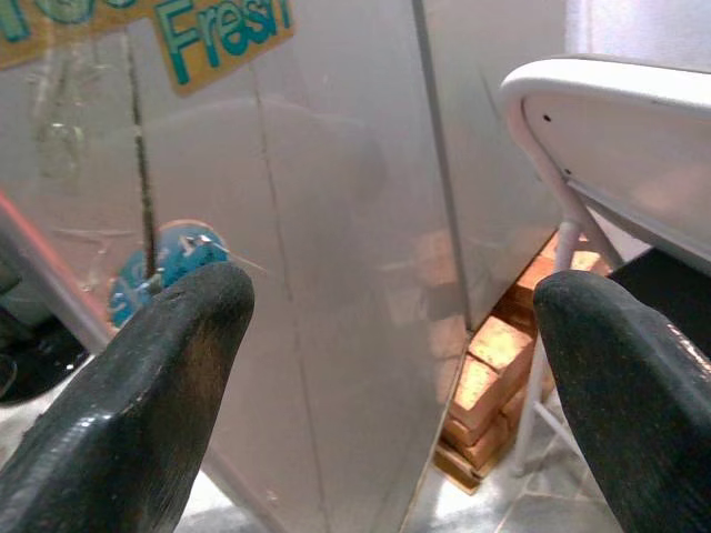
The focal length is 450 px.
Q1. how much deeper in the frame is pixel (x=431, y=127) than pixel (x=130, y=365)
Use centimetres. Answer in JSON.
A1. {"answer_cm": 50.9}

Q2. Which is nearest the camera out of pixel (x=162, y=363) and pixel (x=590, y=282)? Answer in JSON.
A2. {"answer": "pixel (x=162, y=363)"}

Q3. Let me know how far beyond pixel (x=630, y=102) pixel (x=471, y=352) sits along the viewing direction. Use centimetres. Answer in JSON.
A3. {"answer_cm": 56.6}

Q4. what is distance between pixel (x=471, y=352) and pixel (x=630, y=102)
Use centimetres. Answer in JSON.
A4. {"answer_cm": 62.5}

